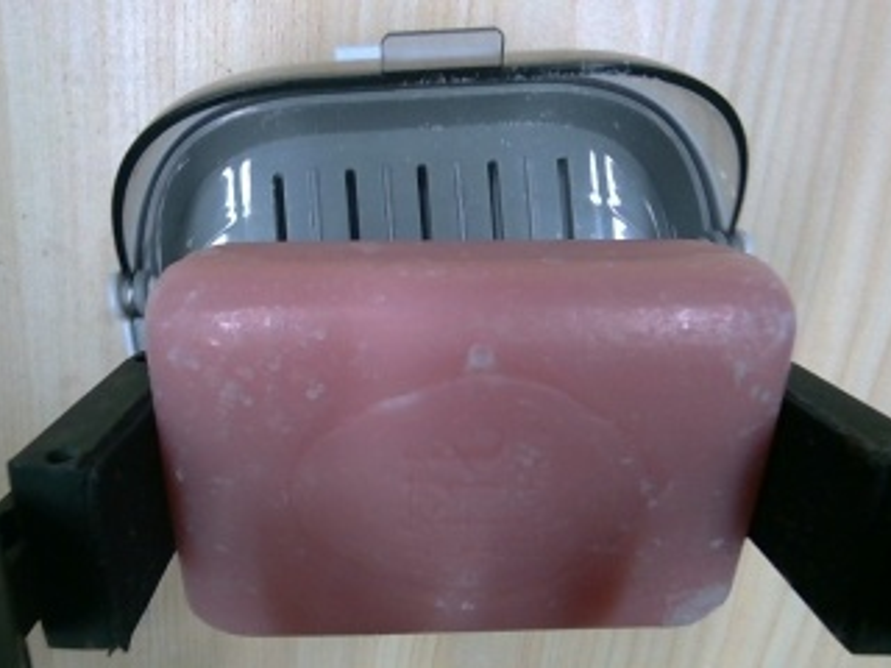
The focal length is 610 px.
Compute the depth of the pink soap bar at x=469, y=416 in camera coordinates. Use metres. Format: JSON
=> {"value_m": 0.071}
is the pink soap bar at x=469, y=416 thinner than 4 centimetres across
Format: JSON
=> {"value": false}
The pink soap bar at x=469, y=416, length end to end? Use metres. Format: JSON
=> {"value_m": 0.075}
